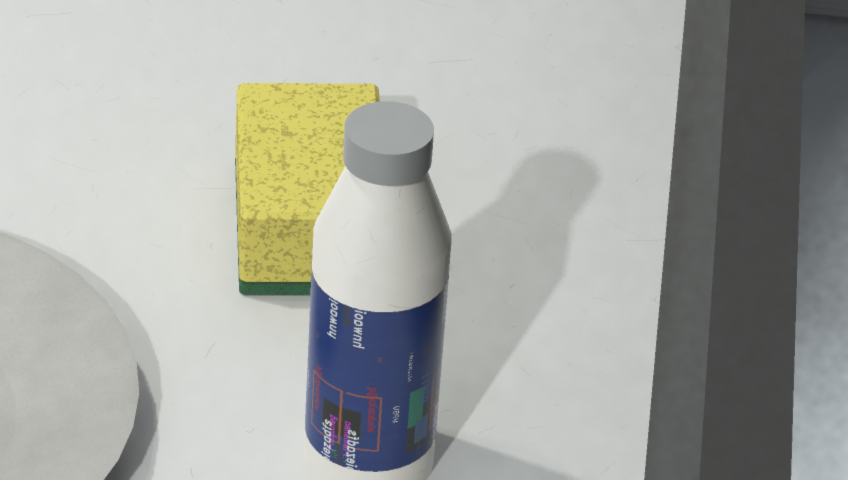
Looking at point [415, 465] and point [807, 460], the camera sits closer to point [415, 465].
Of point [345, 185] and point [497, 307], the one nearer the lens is point [345, 185].
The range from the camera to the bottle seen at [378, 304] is 98.6 cm.
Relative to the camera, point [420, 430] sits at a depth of 103.2 cm.
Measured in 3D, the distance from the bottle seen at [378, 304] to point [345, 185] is 4.3 cm.
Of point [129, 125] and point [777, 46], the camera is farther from point [129, 125].
